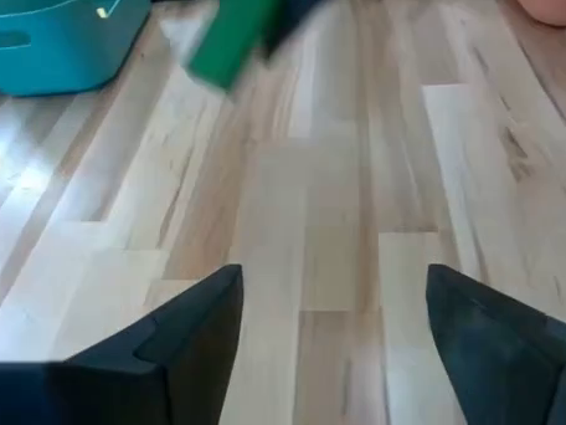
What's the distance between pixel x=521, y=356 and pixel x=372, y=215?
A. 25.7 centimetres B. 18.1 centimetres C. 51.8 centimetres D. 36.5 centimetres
B
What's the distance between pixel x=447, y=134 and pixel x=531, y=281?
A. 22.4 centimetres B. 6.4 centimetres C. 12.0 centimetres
C
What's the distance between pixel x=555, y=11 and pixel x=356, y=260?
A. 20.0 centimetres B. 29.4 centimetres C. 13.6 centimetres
B
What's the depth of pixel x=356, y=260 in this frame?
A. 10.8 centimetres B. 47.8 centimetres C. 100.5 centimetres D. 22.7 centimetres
D
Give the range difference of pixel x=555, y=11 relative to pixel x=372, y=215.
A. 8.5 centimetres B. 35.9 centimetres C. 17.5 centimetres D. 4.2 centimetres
A
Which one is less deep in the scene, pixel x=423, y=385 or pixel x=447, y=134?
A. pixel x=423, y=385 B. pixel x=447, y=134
A
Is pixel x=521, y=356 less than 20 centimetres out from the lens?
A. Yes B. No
A
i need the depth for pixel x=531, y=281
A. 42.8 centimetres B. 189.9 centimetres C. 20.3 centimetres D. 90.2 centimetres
C
